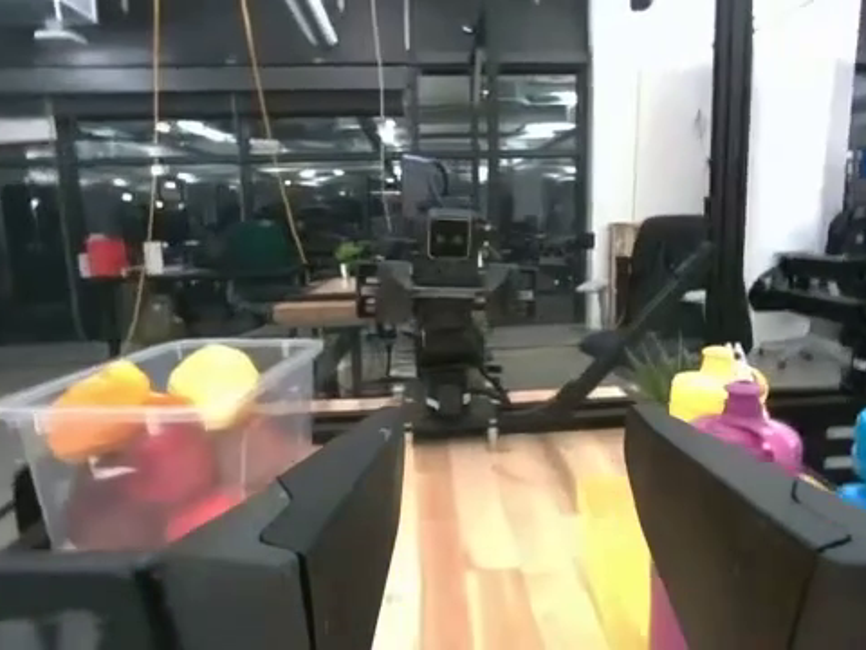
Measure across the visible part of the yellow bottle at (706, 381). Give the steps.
Actual size ≈ 4.6 cm
Opposite edges: (670, 393), (753, 368)
Size in pixels = √((753 - 670)² + (393 - 368)²) = 87 px
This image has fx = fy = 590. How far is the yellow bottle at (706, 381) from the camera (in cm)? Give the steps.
Depth = focal length × actual size / size in pixels = 590 × 4.6 / 87 = 31.2 cm
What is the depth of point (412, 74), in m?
4.051
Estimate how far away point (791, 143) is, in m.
3.872
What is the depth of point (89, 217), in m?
4.143
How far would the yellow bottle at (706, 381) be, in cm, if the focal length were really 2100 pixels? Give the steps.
Depth = focal length × actual size / size in pixels = 2100 × 4.6 / 87 = 111.0 cm
